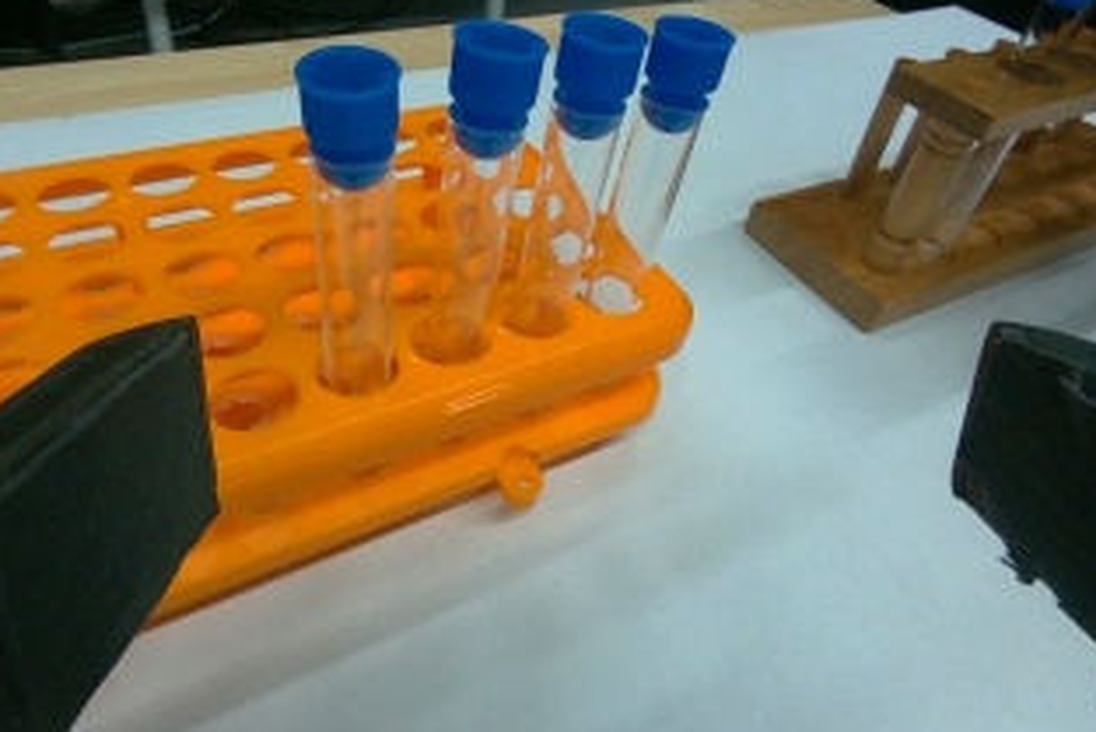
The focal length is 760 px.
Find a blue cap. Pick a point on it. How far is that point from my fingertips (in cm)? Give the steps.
Where the fingertips would meet: at (576, 370), depth: about 11.4 cm
Blue cap: at (348, 75), depth: about 12.2 cm
Ahead = object depth - fingertip depth = 12.2 - 11.4 = 0.8 cm
Right of the fingertips: about -3.6 cm
Down from the fingertips: about -4.7 cm
Distance = sqrt(ahead^2 + right^2 + down^2) = sqrt(0.8^2 + (-3.6)^2 + (-4.7)^2) = 6.0 cm
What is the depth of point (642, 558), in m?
0.194
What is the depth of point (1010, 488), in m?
0.077
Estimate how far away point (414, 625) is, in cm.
17.5
